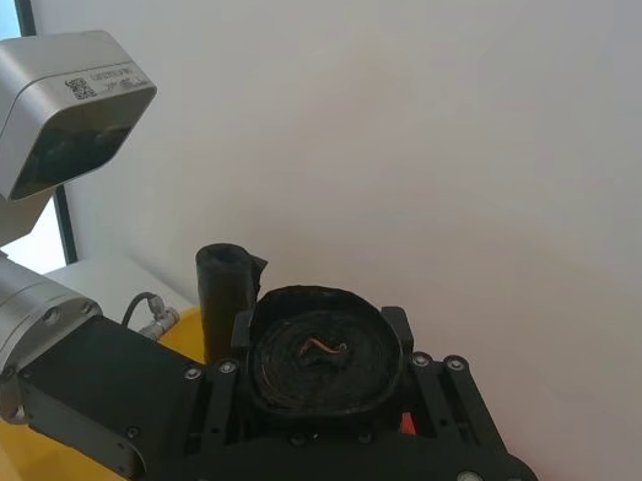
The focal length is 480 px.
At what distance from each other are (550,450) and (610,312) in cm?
11.4

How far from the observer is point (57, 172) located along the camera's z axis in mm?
126

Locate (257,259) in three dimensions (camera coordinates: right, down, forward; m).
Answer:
(-0.050, 0.015, 0.379)

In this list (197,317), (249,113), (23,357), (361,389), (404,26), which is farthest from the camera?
(197,317)

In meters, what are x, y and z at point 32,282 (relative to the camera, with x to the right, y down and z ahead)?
(-0.108, 0.016, 0.176)

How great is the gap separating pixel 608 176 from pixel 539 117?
0.046 metres

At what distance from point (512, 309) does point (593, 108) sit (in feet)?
0.422

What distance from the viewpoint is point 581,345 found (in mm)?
288

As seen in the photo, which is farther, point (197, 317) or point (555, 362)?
point (197, 317)

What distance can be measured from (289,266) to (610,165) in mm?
269

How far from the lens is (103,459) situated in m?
0.154

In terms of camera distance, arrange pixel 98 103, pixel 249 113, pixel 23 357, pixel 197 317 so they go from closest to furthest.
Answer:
pixel 98 103, pixel 23 357, pixel 249 113, pixel 197 317

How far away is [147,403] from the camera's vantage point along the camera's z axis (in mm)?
153

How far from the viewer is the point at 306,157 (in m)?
0.384

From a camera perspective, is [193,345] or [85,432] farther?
[193,345]

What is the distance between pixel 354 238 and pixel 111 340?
233mm

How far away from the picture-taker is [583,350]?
288 millimetres

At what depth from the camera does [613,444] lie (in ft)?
0.961

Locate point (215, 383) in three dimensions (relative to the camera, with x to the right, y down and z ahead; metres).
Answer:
(-0.031, 0.041, 0.139)

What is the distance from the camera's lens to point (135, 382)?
0.160 meters

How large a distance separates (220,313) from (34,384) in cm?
20.7

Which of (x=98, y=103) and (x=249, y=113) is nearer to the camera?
(x=98, y=103)

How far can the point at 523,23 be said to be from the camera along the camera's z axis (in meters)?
0.254
